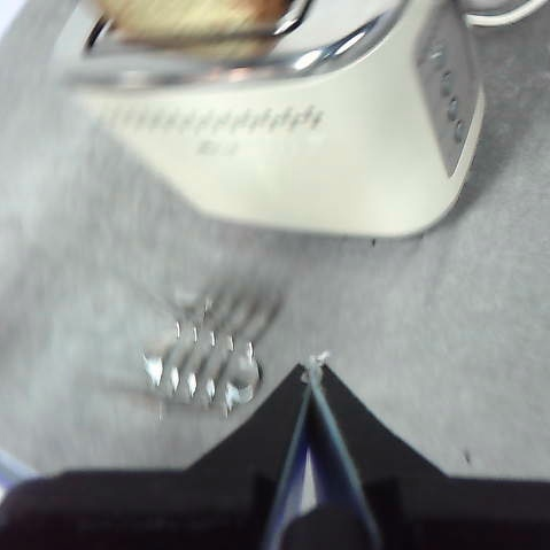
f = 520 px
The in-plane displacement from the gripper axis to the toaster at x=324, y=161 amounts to 0.3cm to the right and 2.5cm up.
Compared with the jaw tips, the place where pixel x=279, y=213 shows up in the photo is higher.
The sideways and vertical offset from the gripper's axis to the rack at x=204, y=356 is 9.1cm to the left and 13.9cm down.
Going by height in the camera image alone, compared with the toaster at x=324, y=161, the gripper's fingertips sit lower.
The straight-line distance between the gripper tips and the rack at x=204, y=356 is 29.7cm.
